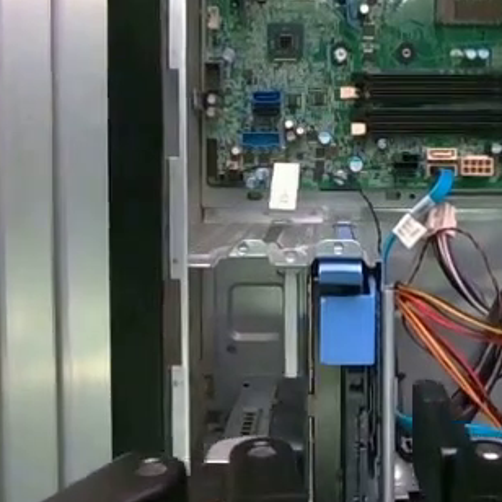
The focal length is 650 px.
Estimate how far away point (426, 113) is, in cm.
37.7
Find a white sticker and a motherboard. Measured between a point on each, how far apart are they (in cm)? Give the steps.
White sticker: at (282, 173), depth ~ 32.8 cm
Motherboard: at (374, 61), depth ~ 38.2 cm
Offset in the image plane ~ 8.3 cm
Depth offset = 38.2 - 32.8 = 5.4 cm
Total distance = sqrt(offset in the image plane**2 + depth offset**2) = sqrt(8.3**2 + 5.4**2) = 9.9 cm
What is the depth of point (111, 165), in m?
0.228
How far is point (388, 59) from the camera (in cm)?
38.2
